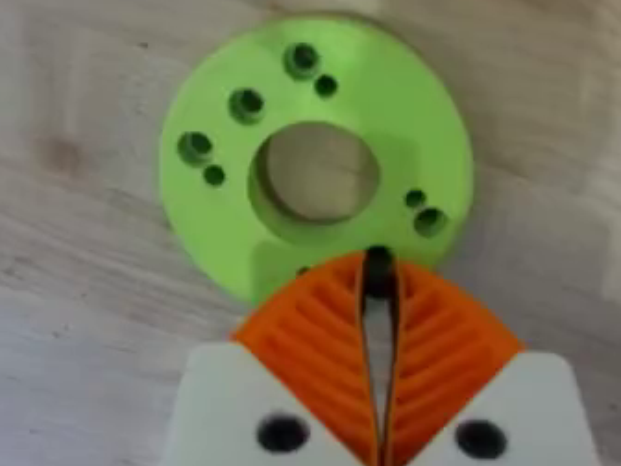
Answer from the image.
The spot at (91, 95) is how far from the camera, in centimeters? Leave out the unit.
21.1
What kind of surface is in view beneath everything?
It is a pale surface with a wood grain look.
Depth reading at the spot at (10, 289), in centimeters? Leave out the unit.
23.9
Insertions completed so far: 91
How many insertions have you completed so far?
91 insertions
Which has the larger distance to the camera, the spot at (100, 224) or the spot at (337, 82)?
spot at (100, 224)
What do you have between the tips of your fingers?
A small black object is between my fingertips.
Which is the far one, the spot at (315, 158) or the spot at (215, 389)?
spot at (315, 158)
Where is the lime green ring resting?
On the wooden surface
